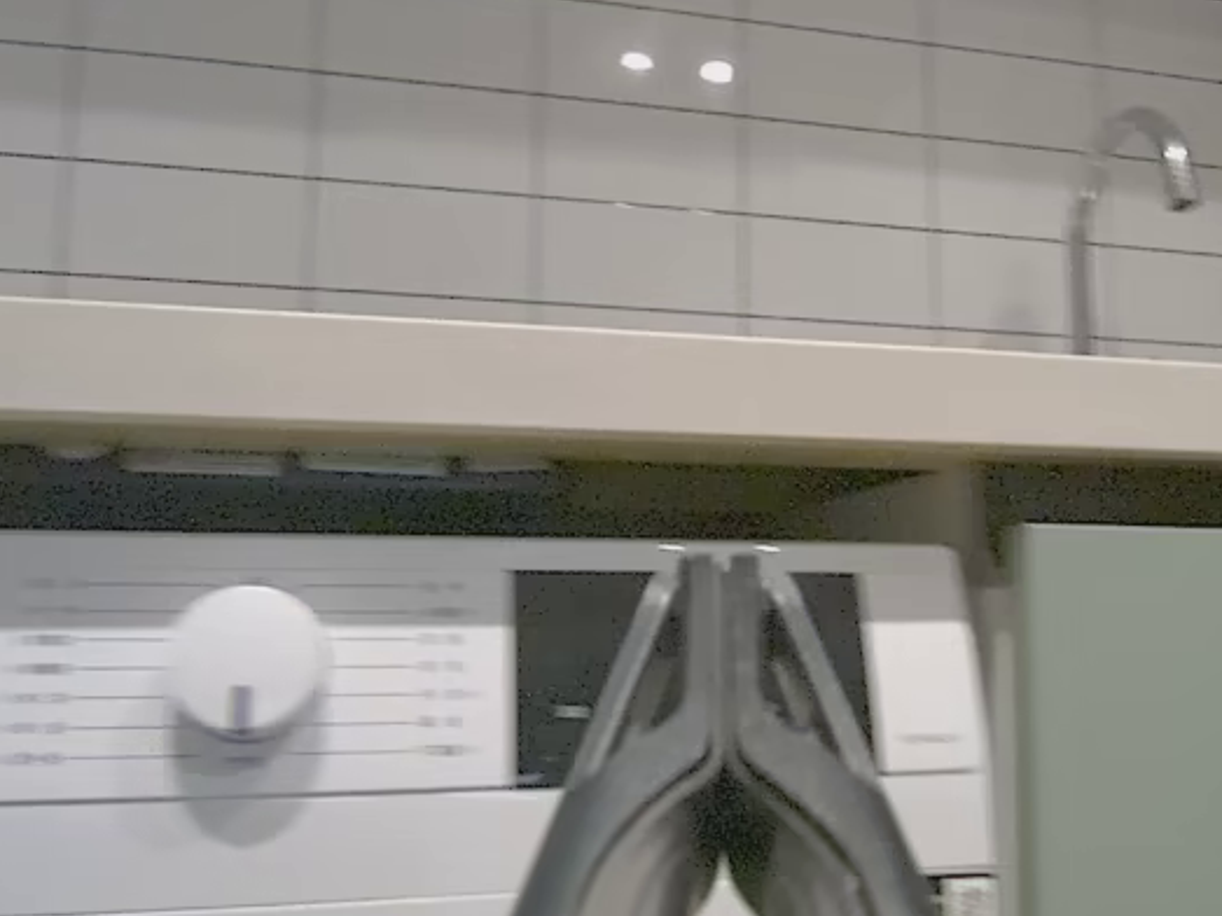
**To have a horizontal scan of the image reach the control dial only after the tap, should it begin at the left or right edge?**
right

**If the robot collected items in top-down order as shown in the photo, which of the control dial or the tap would be collected later?**
the control dial

**Would pushing the tap toward the control dial send it rightward in this image?**
no

